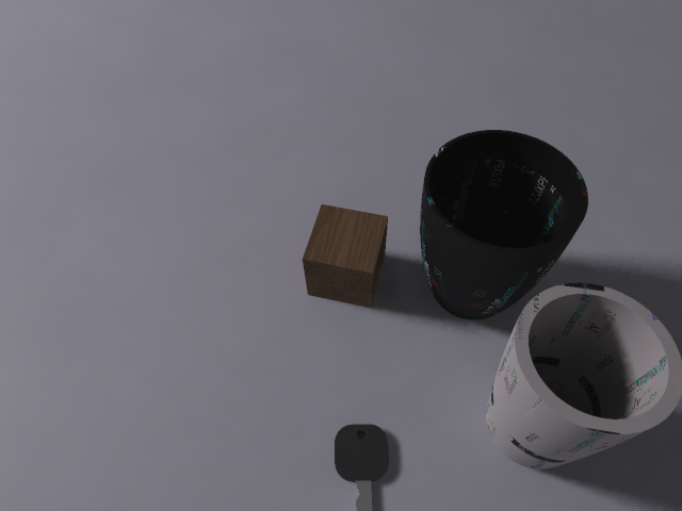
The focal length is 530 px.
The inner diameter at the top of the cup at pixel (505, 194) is 66 mm.
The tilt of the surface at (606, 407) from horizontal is 85°.
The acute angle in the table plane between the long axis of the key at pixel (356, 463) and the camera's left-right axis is 89°.
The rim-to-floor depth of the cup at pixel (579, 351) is 82 mm.
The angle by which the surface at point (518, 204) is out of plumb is 8°.
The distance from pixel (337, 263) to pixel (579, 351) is 118 mm.
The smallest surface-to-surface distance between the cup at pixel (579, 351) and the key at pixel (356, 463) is 48 mm.
